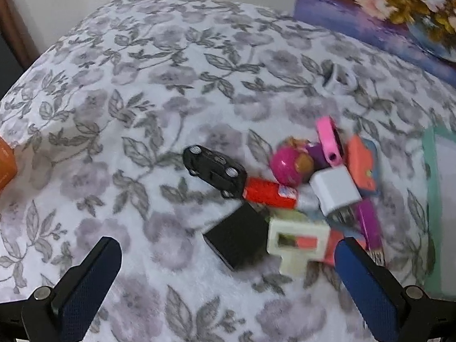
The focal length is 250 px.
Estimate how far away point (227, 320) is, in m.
0.199
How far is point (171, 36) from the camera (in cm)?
40.7
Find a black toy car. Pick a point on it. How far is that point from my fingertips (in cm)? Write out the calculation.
Where the fingertips would meet: pixel (226, 232), depth ≈ 13.1 cm
Black toy car: pixel (222, 172), depth ≈ 24.0 cm
Ahead = object depth − fingertip depth = 24.0 − 13.1 = 10.9 cm
Right of the fingertips ≈ -0.4 cm
Down from the fingertips ≈ -3.0 cm
Distance = √(ahead² + right² + down²) = √(10.9² + (-0.4)² + (-3.0)²) = 11.3 cm
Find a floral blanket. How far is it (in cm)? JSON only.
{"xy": [149, 78], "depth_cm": 35.1}
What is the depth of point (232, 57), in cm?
36.9
